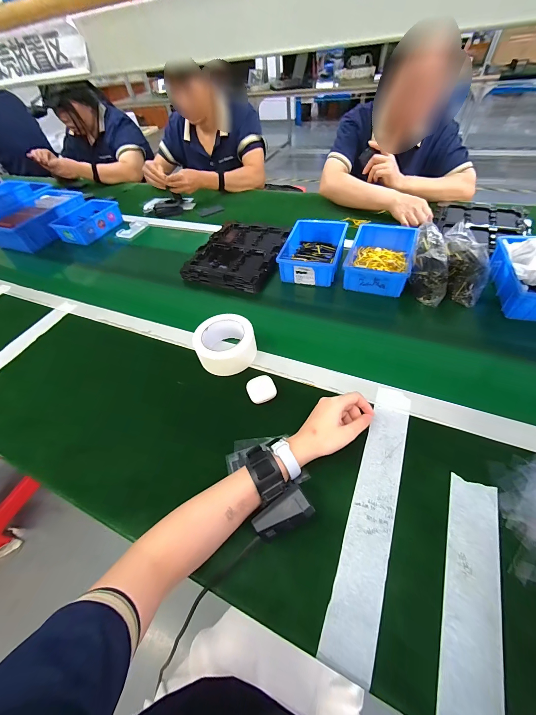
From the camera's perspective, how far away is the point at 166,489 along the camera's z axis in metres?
0.401

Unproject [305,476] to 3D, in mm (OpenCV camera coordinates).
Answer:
(52, 168, 378)

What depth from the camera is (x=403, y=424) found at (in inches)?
16.21

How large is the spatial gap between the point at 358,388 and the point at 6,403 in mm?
664

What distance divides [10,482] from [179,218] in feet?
4.581

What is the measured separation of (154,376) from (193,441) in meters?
0.160

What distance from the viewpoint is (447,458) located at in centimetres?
37.3

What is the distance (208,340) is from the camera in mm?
538

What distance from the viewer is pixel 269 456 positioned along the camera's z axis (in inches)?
13.66

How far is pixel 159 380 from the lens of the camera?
0.520m

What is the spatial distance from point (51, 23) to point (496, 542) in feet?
2.423

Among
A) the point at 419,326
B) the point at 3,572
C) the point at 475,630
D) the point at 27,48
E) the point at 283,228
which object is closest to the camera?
the point at 475,630

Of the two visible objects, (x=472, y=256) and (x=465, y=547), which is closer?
(x=465, y=547)

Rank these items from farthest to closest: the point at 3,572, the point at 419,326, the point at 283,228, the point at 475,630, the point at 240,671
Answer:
1. the point at 3,572
2. the point at 283,228
3. the point at 419,326
4. the point at 240,671
5. the point at 475,630

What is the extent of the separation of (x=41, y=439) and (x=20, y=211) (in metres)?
0.983

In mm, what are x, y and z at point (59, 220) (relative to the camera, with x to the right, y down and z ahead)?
(-721, -476, 933)

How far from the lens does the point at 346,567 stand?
0.312 m

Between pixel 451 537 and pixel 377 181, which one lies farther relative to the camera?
pixel 377 181

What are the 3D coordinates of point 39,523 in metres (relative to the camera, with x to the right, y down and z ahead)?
(-0.921, 0.671, 1.087)

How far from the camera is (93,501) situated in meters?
0.390

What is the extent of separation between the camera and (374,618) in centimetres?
28.5

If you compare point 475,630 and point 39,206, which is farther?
point 39,206

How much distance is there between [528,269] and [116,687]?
2.715 ft
